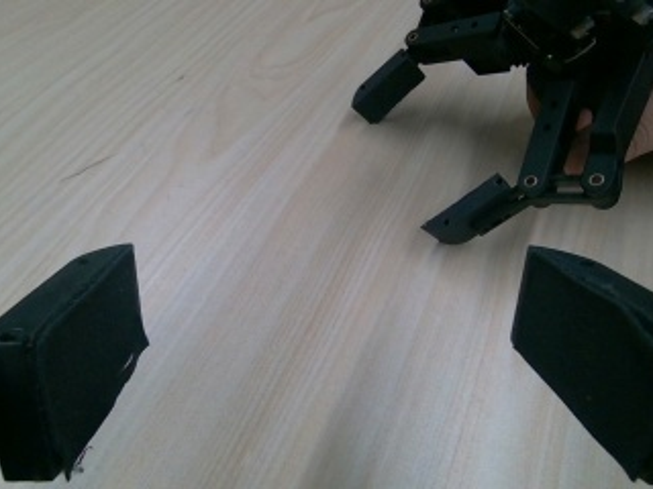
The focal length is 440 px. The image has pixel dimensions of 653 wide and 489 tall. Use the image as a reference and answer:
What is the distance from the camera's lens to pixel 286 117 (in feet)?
0.880

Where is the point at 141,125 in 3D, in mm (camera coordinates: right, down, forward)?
(-109, -71, 254)

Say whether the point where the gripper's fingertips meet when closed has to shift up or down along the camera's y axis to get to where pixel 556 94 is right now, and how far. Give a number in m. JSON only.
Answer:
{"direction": "up", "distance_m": 0.070}

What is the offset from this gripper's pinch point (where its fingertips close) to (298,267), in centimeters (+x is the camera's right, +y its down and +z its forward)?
(-1.3, 0.3, 9.4)

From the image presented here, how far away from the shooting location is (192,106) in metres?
0.267

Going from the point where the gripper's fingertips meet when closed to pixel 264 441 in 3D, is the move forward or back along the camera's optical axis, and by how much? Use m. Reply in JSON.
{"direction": "forward", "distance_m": 0.049}

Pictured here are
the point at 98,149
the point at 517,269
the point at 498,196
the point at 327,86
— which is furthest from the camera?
the point at 327,86

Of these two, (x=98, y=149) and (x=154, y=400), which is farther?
(x=98, y=149)

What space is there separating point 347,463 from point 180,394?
0.225 ft

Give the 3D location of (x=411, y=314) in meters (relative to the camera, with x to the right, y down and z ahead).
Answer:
(0.037, 0.031, 0.199)

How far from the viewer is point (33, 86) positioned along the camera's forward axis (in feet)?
0.873

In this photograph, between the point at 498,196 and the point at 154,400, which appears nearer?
the point at 154,400

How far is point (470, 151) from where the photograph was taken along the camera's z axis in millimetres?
263

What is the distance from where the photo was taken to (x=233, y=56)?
30.0 cm

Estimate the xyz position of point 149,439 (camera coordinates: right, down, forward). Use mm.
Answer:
(-66, 72, 159)

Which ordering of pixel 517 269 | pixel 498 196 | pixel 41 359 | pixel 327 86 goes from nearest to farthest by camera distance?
1. pixel 41 359
2. pixel 498 196
3. pixel 517 269
4. pixel 327 86

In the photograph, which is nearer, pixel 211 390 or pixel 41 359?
pixel 41 359

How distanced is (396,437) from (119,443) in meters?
0.103

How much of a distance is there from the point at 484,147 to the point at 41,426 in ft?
0.847

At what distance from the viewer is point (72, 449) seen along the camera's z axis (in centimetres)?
6.5

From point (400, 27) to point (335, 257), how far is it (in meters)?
0.214

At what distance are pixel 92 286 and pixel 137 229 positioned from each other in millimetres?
149

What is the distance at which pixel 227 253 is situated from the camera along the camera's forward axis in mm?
208

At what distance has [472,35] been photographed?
0.716 feet

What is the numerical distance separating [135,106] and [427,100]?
18.3cm

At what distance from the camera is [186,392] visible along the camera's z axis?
6.69 inches

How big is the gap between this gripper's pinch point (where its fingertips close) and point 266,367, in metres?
0.082
